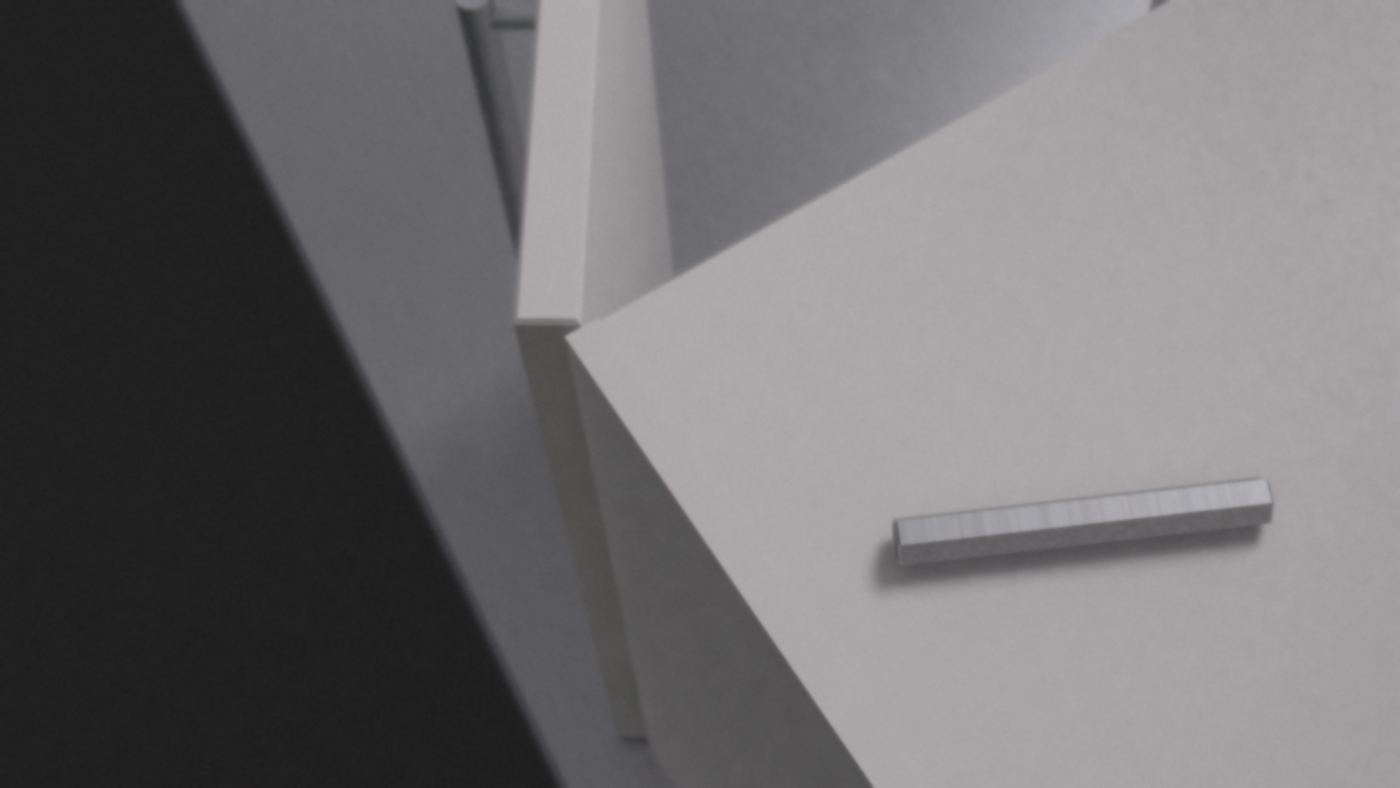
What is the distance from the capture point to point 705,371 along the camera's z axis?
15.72 inches

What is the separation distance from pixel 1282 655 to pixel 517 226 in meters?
0.34

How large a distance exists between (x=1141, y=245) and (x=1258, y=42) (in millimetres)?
59

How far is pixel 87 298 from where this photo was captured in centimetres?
147.7

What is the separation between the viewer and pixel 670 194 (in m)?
0.76

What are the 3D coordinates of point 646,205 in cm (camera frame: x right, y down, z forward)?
(-1.6, -5.6, 59.3)

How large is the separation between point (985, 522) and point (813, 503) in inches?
1.34

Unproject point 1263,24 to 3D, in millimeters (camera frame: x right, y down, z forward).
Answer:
(123, -81, 433)

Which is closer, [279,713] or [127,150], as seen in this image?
[279,713]

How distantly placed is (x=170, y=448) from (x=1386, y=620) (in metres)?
1.16

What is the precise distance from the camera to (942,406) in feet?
1.29

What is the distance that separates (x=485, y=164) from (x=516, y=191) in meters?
0.15

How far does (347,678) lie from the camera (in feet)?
4.38

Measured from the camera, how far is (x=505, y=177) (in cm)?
61.4

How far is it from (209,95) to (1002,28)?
921 millimetres

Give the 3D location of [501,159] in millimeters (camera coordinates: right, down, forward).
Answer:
(-61, -72, 605)

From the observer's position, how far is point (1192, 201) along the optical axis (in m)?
0.41

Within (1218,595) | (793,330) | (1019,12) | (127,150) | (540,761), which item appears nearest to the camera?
(1218,595)

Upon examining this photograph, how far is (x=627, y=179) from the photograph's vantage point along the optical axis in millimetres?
522

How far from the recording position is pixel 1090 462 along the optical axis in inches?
15.24

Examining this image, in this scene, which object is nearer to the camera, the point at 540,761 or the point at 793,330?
the point at 793,330

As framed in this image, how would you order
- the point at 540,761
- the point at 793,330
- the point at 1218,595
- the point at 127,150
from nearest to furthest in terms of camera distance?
1. the point at 1218,595
2. the point at 793,330
3. the point at 540,761
4. the point at 127,150

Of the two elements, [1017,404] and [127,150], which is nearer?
[1017,404]
